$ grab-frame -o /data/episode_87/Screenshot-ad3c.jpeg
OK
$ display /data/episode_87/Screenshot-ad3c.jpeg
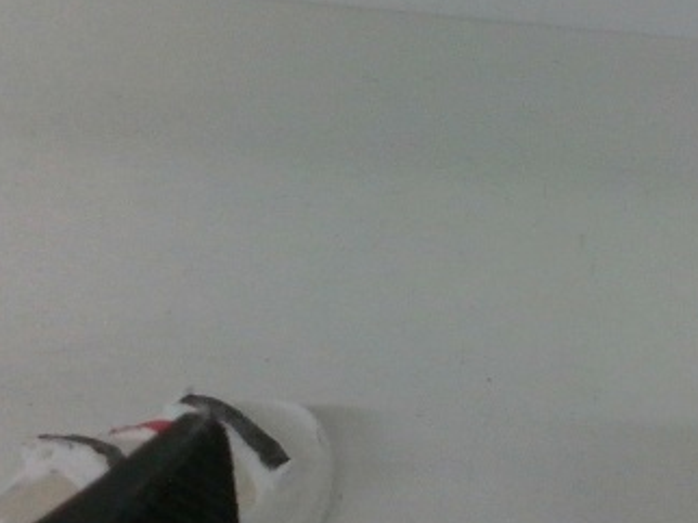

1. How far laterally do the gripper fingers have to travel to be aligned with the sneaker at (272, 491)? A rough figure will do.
From here, 7 centimetres left.
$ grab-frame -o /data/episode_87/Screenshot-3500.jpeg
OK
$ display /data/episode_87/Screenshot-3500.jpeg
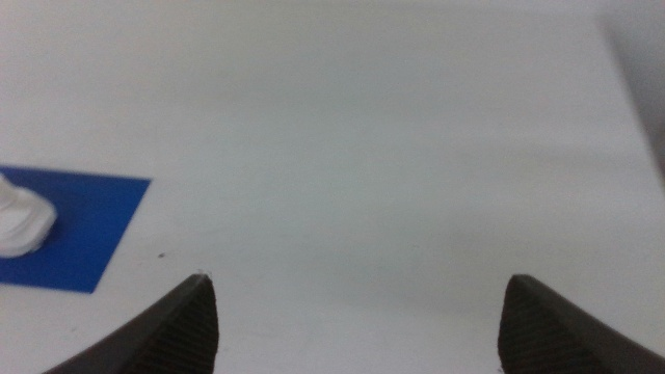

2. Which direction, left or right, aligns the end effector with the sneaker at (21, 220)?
Left, I think.
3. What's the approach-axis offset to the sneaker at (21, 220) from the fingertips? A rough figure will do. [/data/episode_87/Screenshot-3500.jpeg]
Roughly 19 centimetres ahead of the tips.
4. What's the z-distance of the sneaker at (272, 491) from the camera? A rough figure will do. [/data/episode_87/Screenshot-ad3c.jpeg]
Depth: 29 centimetres.
